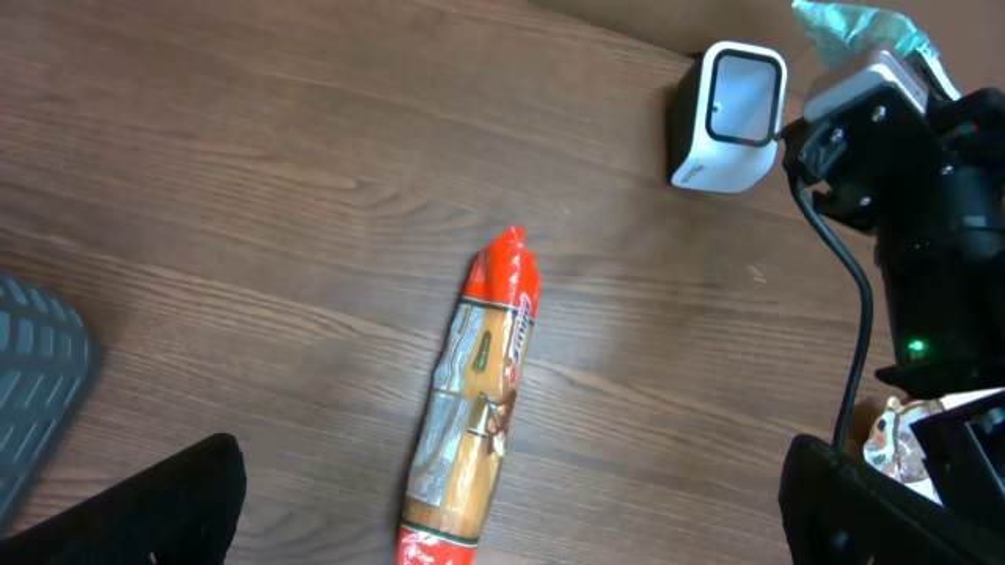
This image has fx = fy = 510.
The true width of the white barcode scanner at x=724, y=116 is 10cm.
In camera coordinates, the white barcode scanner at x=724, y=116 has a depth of 48cm.
